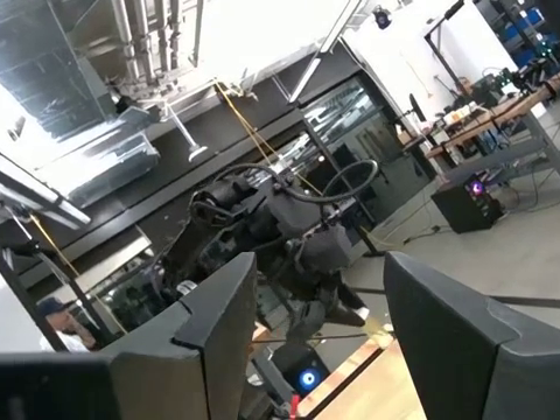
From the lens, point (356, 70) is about 4.92 meters away.
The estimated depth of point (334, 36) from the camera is 4.25 meters.
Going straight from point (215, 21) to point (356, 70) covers 2.25 meters.
